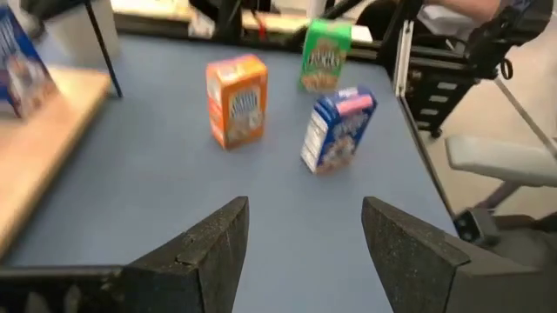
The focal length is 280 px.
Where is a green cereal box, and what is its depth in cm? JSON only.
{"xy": [329, 34], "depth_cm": 46.3}
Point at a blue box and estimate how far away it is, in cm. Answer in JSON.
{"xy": [343, 109], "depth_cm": 33.8}
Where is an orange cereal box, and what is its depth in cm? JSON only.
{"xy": [237, 75], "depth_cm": 35.5}
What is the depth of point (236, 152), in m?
0.43
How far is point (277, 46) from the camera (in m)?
0.61
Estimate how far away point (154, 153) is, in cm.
40.9
